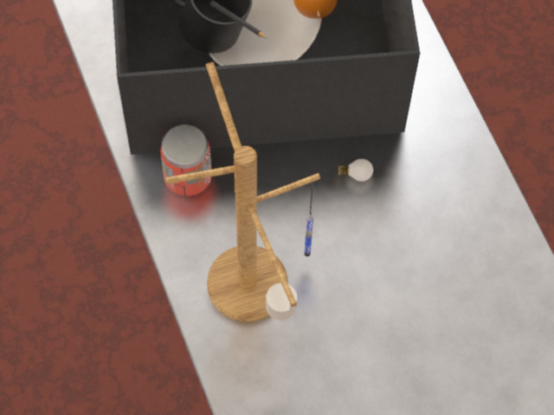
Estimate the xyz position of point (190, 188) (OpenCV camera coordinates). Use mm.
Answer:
(-121, -27, 1990)

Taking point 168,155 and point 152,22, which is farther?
point 152,22

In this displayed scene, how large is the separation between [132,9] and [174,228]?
0.371 meters

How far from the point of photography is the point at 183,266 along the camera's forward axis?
6.467 feet

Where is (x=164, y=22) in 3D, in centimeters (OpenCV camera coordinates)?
(-17.0, -27.9, 213.7)

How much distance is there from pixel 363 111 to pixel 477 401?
1.423ft

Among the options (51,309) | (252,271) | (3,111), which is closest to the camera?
(252,271)

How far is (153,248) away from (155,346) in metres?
0.778

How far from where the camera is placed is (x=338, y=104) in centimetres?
197.0

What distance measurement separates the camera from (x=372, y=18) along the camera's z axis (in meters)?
2.145

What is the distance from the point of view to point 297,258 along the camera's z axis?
6.493ft

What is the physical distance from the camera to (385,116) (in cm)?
201.6

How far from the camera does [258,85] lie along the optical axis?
1.901 meters

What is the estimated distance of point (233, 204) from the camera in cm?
201.3

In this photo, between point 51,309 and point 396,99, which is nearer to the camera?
point 396,99

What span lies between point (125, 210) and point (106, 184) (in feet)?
0.233

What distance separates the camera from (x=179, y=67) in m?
2.104
